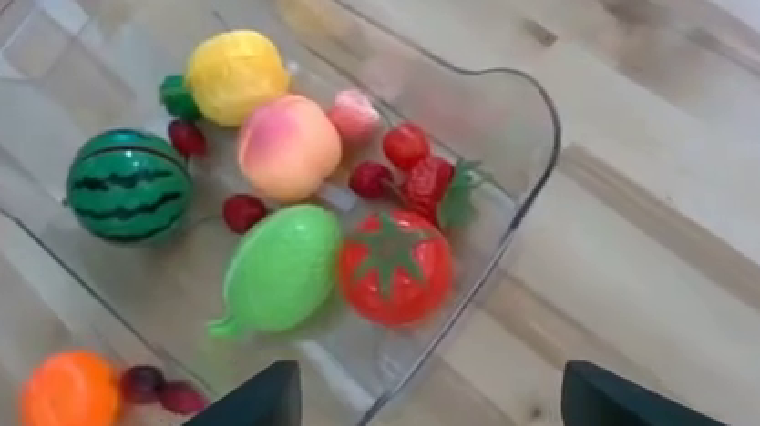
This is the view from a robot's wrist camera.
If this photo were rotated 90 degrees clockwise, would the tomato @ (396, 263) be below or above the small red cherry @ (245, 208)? Below.
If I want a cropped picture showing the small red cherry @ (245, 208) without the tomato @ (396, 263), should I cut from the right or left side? Right.
